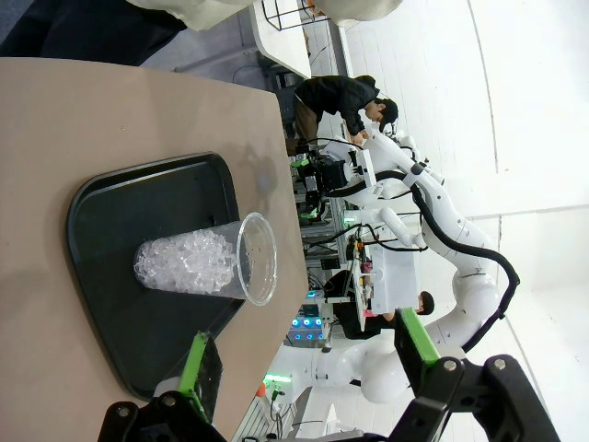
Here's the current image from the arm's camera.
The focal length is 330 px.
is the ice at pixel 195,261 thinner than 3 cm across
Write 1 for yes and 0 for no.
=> 0
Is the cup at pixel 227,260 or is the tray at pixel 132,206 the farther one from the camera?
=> The tray.
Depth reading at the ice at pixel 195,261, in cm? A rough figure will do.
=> 31 cm.
